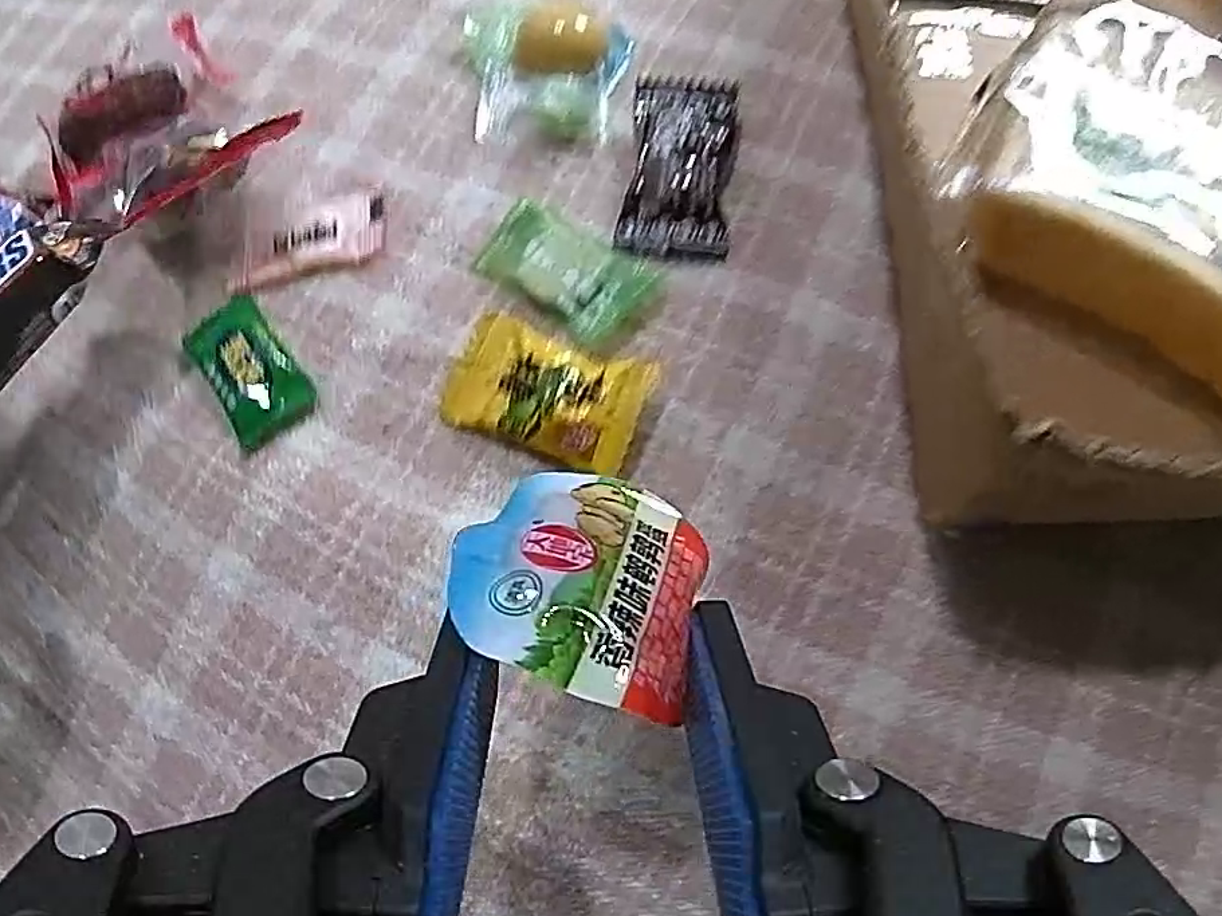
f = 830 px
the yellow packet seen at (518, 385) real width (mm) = 25
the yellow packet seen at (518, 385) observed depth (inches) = 7.4
